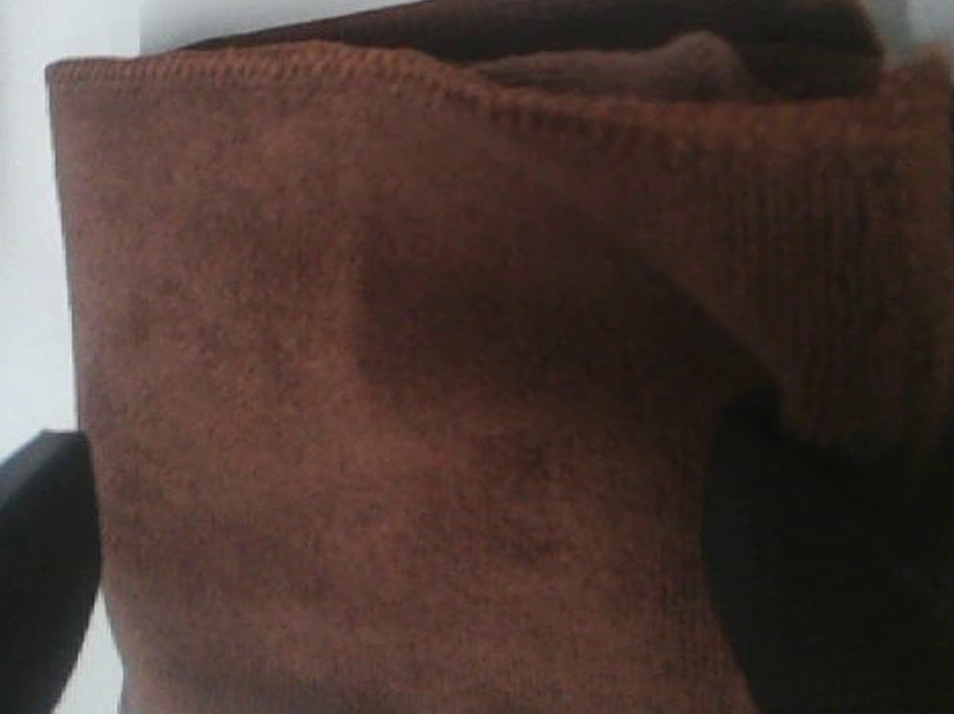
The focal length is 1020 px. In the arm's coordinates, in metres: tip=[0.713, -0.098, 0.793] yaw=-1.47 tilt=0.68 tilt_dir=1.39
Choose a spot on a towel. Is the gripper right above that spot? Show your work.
Towel: at (454, 386)
Going straight down, the gripper lands at: (488, 439)
Offset right in the picture ≈ -0.006 m
Offset up in the picture ≈ 0.006 m
Picture right, in the arm's axes = (cos(yaw), sin(yaw)) = (cos(-1.47), sin(-1.47)) = (0.101, -0.995)
Picture up, in the arm's axes = (-sin(yaw), cos(yaw)) = (0.995, 0.101)
Move = offset right * picture right + offset up * picture up = -0.006 * (0.101, -0.995) + 0.006 * (0.995, 0.101) = (0.005, 0.007) m
Goal = tip + move = (0.713, -0.098) + (0.005, 0.007) = (0.718, -0.091) m
Length of the move = sqrt(0.005^2 + 0.007^2) = 0.009 m
Lined up (within 0.02 m)? 0.009 < 0.02, so yes
